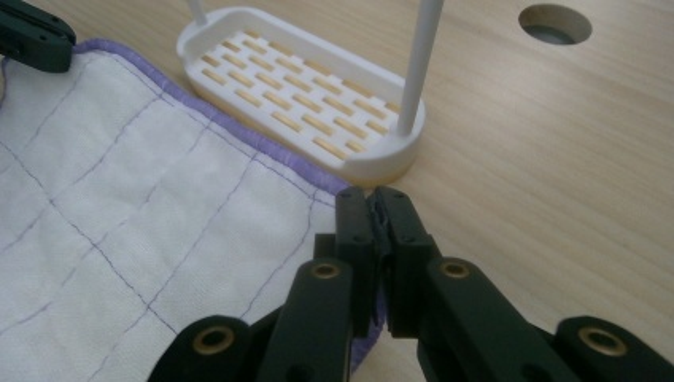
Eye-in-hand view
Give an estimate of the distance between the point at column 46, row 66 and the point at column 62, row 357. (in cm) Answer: 15.7 centimeters.
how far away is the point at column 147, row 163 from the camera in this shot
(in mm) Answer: 184 millimeters.
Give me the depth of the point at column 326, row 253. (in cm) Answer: 8.4 centimeters.
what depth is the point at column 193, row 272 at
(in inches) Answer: 6.2 inches.
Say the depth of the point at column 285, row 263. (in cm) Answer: 14.7 centimeters.
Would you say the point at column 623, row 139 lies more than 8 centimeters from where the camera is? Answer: Yes.
